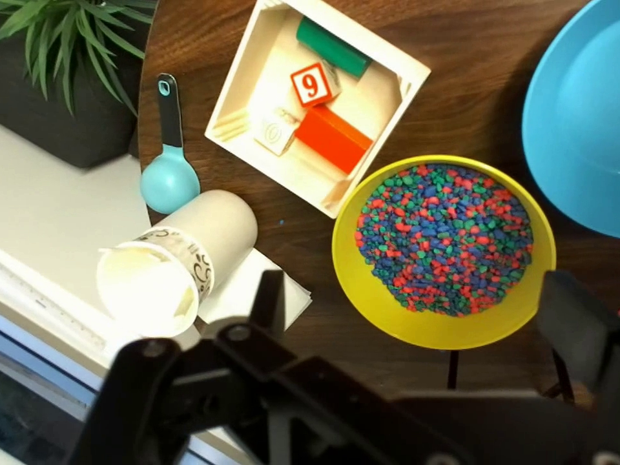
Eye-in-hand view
Estimate how far from the lens the teal scoop at (170, 180) is. Answer: ~0.480 m.
I'm trying to figure out if pixel (607, 155) or pixel (525, 409) is closer to the camera. Which? Answer: Pixel (525, 409).
Pixel (594, 143) is how far from the camera? Answer: ~0.360 m.
Distance of pixel (48, 183) from the lens? Answer: ~1.114 m.
Compare pixel (341, 79) with pixel (61, 163): which one is closer to the camera? Answer: Pixel (341, 79).
How far off is pixel (595, 165) from whoever took this picture? Answer: ~0.367 m.
